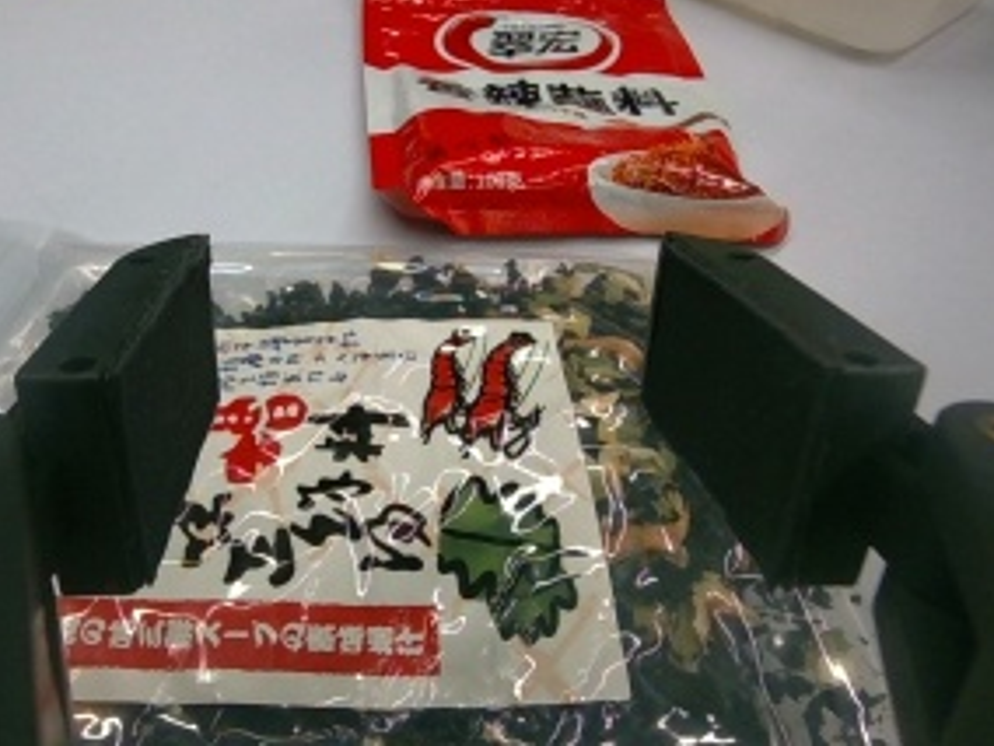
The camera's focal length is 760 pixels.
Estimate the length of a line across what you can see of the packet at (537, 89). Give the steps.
Physical size ~ 14.9 cm
Opposite edges: (365, 83), (705, 95)
Apparent size = sqrt((705 - 365)**2 + (95 - 83)**2) = 340 px
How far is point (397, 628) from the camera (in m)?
0.15
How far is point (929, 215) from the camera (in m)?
0.28
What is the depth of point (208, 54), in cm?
35.6
